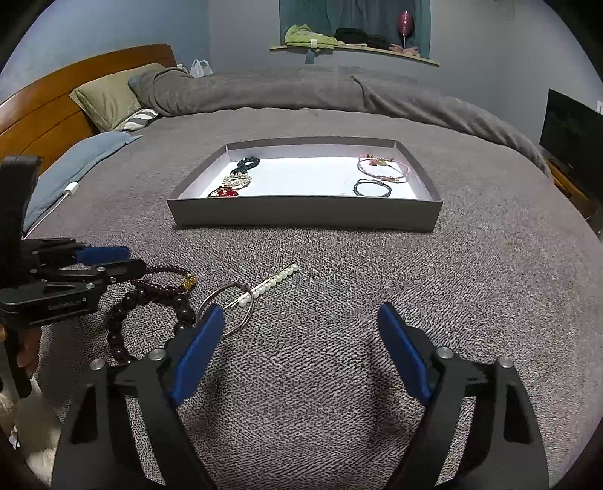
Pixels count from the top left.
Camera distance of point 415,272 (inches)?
6.9 in.
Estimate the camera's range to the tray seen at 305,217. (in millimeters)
220 mm.
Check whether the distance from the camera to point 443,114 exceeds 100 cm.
No.
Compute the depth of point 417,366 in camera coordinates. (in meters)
0.065 m.
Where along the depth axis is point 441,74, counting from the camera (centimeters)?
142.0 cm.
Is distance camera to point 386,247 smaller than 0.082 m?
No.
